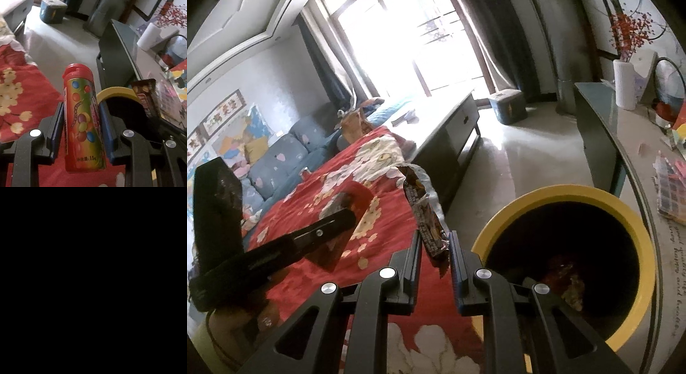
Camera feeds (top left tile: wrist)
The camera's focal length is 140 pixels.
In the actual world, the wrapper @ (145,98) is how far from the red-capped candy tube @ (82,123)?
3.6 in
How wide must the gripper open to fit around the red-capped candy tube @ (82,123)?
1.0 in
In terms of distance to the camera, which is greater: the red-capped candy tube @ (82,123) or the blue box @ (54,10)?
the blue box
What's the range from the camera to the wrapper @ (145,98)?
6.0 in
